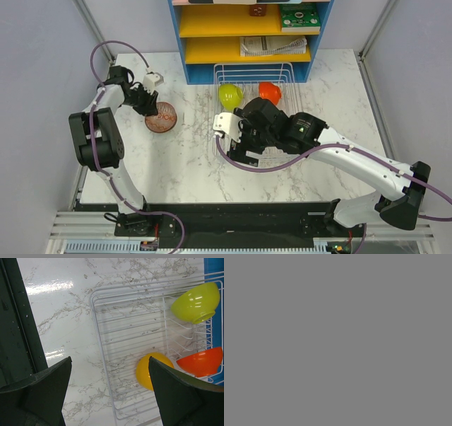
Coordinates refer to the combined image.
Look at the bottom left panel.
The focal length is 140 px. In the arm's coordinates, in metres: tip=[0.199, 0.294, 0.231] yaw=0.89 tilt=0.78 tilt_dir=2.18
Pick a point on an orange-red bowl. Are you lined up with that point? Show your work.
Orange-red bowl: pixel (201, 361)
Going straight down, the gripper lands at: (87, 340)
Offset right in the image ≈ 0.255 m
Offset up in the image ≈ -0.047 m
Image right, in the arm's axes = (cos(yaw), sin(yaw)) = (cos(0.89), sin(0.89)) = (0.629, 0.777)
Image up, in the arm's axes = (-sin(yaw), cos(yaw)) = (-0.777, 0.629)
Move = offset right × image right + offset up × image up = 0.255 × (0.629, 0.777) + (-0.047) × (-0.777, 0.629) = (0.197, 0.169) m
New position = tip + move = (0.199, 0.294) + (0.197, 0.169) = (0.396, 0.463) m
Distance to move = √(0.197² + 0.169²) = 0.260 m
Lined up (within 0.02 m)? 0.260 ≥ 0.02, so no
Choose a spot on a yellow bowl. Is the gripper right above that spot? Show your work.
Yellow bowl: pixel (143, 370)
Going straight down, the gripper lands at: (87, 340)
Offset right in the image ≈ 0.136 m
Offset up in the image ≈ -0.079 m
Image right, in the arm's axes = (cos(yaw), sin(yaw)) = (cos(0.89), sin(0.89)) = (0.629, 0.777)
Image up, in the arm's axes = (-sin(yaw), cos(yaw)) = (-0.777, 0.629)
Move = offset right × image right + offset up × image up = 0.136 × (0.629, 0.777) + (-0.079) × (-0.777, 0.629) = (0.147, 0.056) m
New position = tip + move = (0.199, 0.294) + (0.147, 0.056) = (0.346, 0.350) m
Distance to move = √(0.147² + 0.056²) = 0.157 m
Lined up (within 0.02 m)? 0.157 ≥ 0.02, so no
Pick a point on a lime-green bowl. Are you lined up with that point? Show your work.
Lime-green bowl: pixel (198, 301)
Going straight down, the gripper lands at: (87, 340)
Offset right in the image ≈ 0.232 m
Offset up in the image ≈ 0.090 m
Image right, in the arm's axes = (cos(yaw), sin(yaw)) = (cos(0.89), sin(0.89)) = (0.629, 0.777)
Image up, in the arm's axes = (-sin(yaw), cos(yaw)) = (-0.777, 0.629)
Move = offset right × image right + offset up × image up = 0.232 × (0.629, 0.777) + 0.090 × (-0.777, 0.629) = (0.076, 0.237) m
New position = tip + move = (0.199, 0.294) + (0.076, 0.237) = (0.275, 0.531) m
Distance to move = √(0.076² + 0.237²) = 0.249 m
Lined up (within 0.02 m)? 0.249 ≥ 0.02, so no
